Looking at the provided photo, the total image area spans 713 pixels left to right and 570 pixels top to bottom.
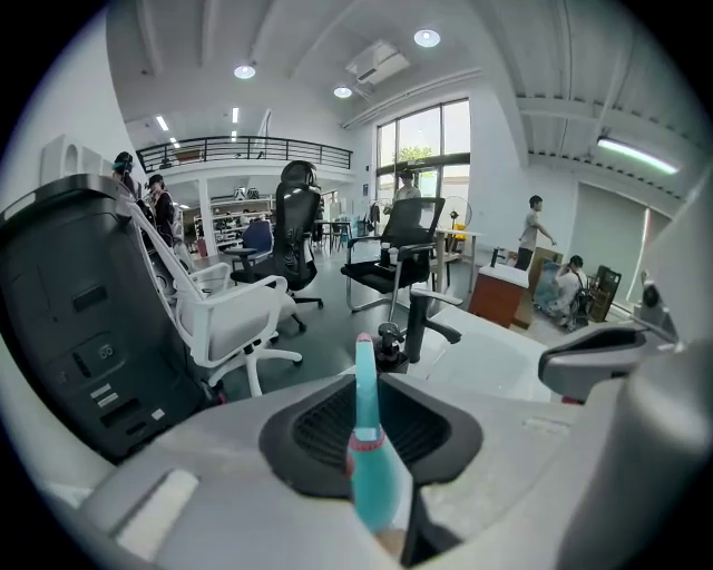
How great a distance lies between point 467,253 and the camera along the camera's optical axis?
3.465 meters

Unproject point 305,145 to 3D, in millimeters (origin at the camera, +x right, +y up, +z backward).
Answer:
(-1738, 4648, -4307)

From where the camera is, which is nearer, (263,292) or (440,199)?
(263,292)

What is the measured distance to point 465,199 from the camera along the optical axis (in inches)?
130.34

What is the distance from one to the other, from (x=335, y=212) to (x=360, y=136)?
9.147ft

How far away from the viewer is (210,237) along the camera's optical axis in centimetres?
377.5

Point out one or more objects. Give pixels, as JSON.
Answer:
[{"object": "bottle", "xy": [367, 445]}]

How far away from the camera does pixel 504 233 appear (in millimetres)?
2711

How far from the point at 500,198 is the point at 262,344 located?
14.253 feet

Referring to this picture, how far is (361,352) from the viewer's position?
123 millimetres

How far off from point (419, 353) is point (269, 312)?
561 millimetres

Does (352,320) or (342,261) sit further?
(342,261)

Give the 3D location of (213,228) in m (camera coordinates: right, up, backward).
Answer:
(-4.237, 1.747, -3.805)

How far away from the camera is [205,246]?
149.79 inches

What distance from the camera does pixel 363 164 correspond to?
4796 mm

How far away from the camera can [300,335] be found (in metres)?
1.119

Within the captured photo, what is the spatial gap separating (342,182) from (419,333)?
6416 millimetres

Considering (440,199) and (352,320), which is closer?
(440,199)
